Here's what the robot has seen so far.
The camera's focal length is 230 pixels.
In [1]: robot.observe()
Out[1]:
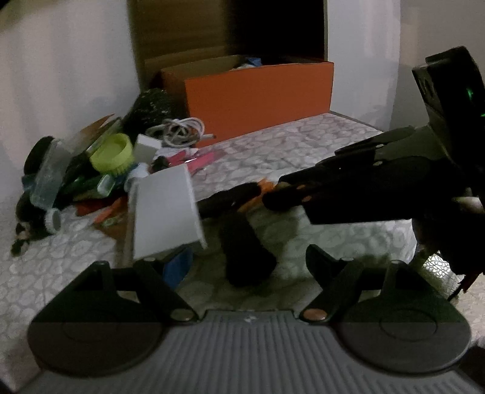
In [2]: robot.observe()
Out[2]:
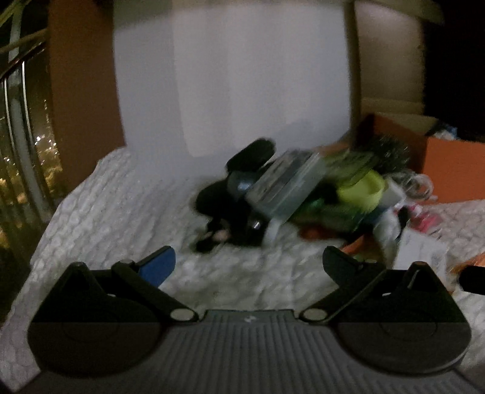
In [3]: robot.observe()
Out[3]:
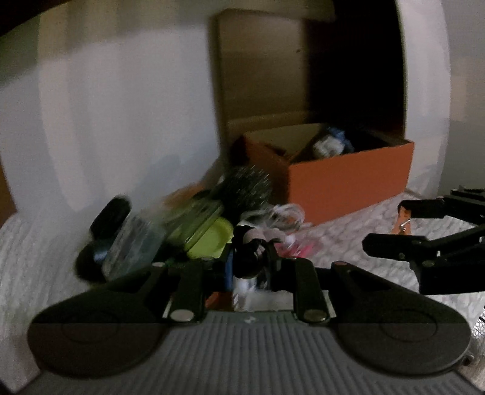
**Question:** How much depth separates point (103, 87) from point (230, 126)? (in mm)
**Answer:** 115

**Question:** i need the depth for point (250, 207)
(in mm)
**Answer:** 286

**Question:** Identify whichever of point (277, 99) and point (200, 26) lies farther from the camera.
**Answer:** point (277, 99)

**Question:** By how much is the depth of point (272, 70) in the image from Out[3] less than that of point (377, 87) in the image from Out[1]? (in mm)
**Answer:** 506

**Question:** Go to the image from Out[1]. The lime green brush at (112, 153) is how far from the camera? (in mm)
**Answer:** 226

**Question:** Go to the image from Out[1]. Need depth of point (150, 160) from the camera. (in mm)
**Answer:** 255

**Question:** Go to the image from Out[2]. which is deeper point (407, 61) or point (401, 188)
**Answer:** point (407, 61)

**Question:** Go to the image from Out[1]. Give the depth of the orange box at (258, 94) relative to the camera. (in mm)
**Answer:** 319

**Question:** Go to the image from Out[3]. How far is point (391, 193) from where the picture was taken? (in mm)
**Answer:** 372

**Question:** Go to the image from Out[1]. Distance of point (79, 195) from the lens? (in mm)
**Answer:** 220

